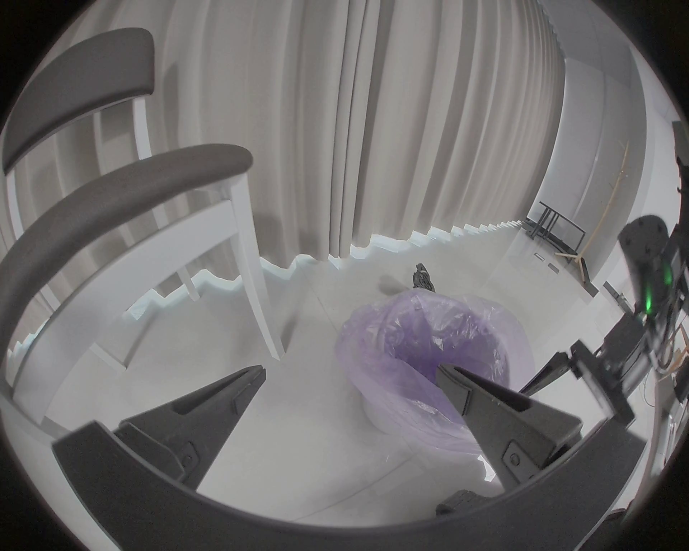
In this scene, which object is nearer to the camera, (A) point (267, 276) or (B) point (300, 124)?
(B) point (300, 124)

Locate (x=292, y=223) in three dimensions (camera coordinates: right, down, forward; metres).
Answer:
(-0.183, -0.186, 0.616)

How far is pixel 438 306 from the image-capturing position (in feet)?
0.996

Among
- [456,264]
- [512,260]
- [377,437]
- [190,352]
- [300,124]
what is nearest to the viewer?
[377,437]

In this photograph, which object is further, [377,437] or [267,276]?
[267,276]

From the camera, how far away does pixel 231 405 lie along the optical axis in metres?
0.062

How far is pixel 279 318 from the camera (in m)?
0.529

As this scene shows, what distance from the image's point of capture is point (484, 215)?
118.6 cm

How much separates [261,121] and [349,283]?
0.575 meters

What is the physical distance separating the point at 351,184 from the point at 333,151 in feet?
0.392

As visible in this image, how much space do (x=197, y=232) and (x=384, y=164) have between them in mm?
662

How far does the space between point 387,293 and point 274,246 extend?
0.432 metres

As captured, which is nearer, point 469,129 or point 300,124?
point 300,124

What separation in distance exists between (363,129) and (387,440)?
2.666 feet

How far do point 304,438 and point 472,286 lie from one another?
0.846 metres

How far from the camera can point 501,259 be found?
99.7 centimetres

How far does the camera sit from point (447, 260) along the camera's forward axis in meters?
0.881

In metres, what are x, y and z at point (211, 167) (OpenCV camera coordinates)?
(-0.114, -0.093, 0.122)

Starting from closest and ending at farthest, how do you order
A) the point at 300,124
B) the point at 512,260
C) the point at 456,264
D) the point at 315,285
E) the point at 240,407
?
1. the point at 240,407
2. the point at 300,124
3. the point at 315,285
4. the point at 456,264
5. the point at 512,260

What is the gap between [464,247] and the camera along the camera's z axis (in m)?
1.027

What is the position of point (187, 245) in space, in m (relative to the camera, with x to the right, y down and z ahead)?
(-0.150, -0.030, 0.142)

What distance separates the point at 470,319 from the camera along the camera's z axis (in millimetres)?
288

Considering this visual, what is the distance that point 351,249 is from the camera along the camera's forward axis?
2.789 feet
